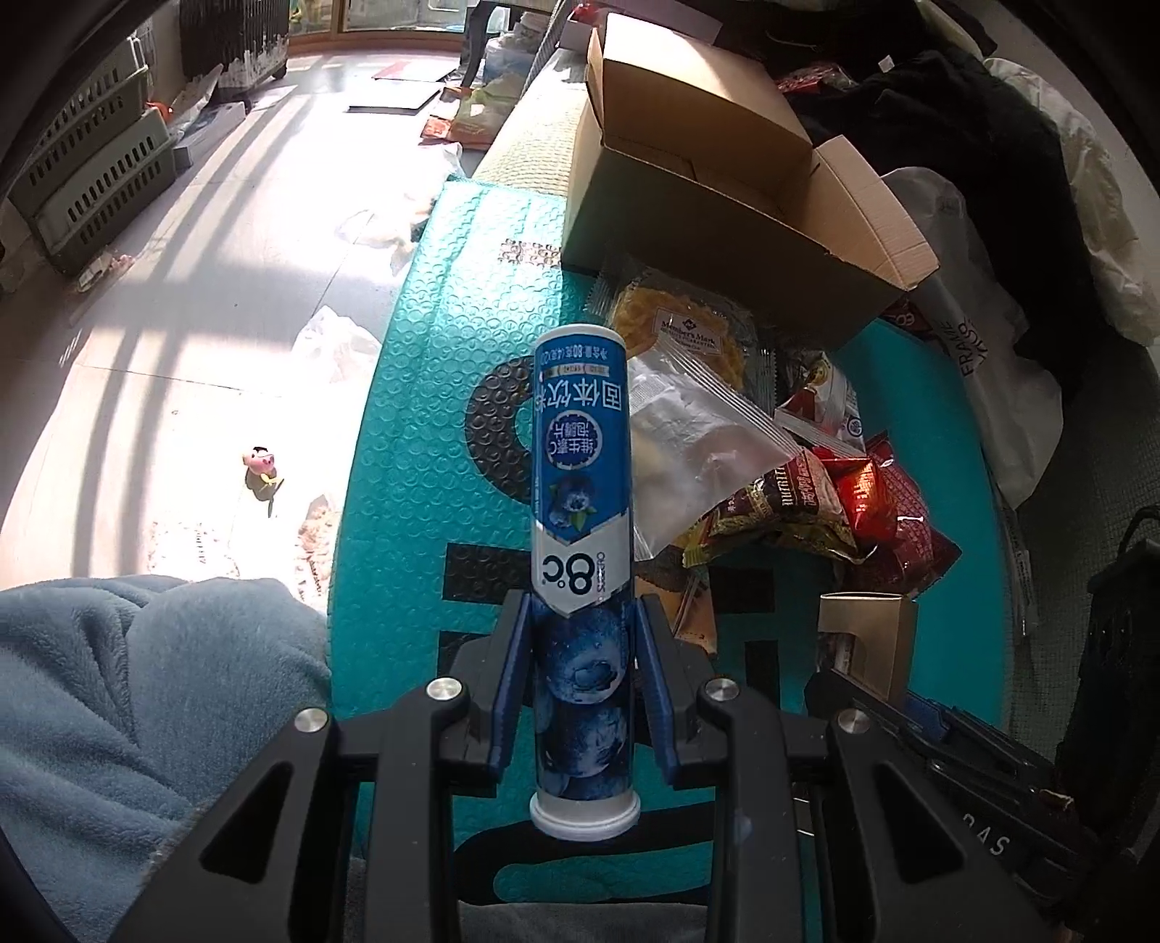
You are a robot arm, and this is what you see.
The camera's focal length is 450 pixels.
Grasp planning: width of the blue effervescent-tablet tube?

2.6 cm

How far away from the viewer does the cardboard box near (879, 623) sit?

13.2 cm

